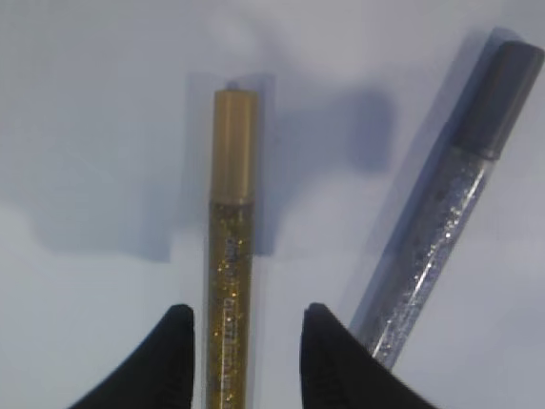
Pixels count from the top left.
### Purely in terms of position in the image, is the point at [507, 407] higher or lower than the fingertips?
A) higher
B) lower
B

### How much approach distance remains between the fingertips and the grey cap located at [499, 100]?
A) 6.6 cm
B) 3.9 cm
B

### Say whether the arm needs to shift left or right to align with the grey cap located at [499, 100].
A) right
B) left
A

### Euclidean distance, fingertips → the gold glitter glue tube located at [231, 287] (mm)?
27 mm

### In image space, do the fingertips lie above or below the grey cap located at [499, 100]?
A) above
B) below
B

